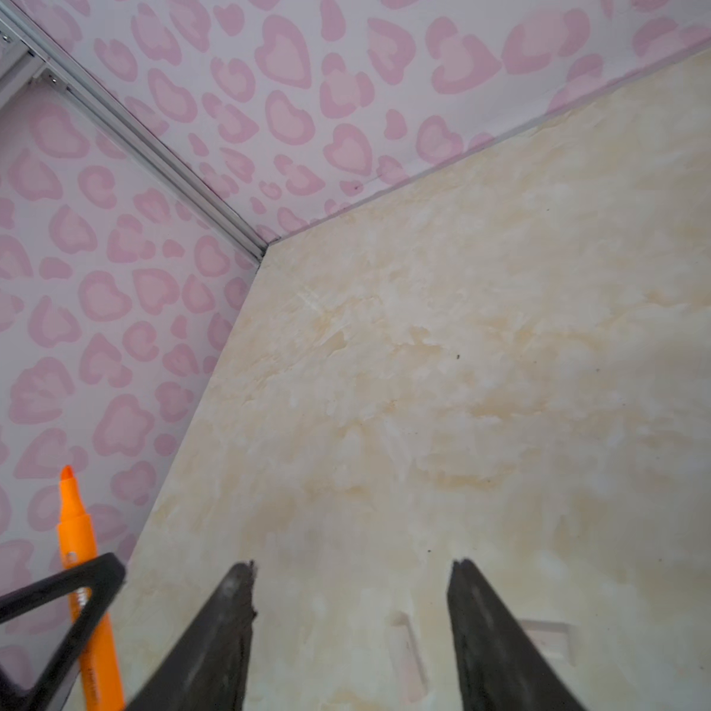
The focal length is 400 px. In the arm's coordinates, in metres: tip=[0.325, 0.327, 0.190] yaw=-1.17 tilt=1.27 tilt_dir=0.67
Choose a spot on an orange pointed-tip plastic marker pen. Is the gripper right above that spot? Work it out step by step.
Orange pointed-tip plastic marker pen: pixel (76, 534)
Going straight down, the gripper lands at: (572, 653)
Gap right in the picture ≈ -0.169 m
Gap up in the picture ≈ 0.044 m
Picture right, in the arm's axes = (cos(yaw), sin(yaw)) = (cos(-1.17), sin(-1.17)) = (0.390, -0.921)
Picture up, in the arm's axes = (-sin(yaw), cos(yaw)) = (0.921, 0.390)
Move = gap right × picture right + gap up × picture up = -0.169 × (0.390, -0.921) + 0.044 × (0.921, 0.390) = (-0.025, 0.173) m
Goal = tip + move = (0.325, 0.327) + (-0.025, 0.173) = (0.300, 0.500) m
Distance to move = √((-0.025)² + 0.173²) = 0.175 m
Lined up (within 0.02 m)? 0.175 ≥ 0.02, so no
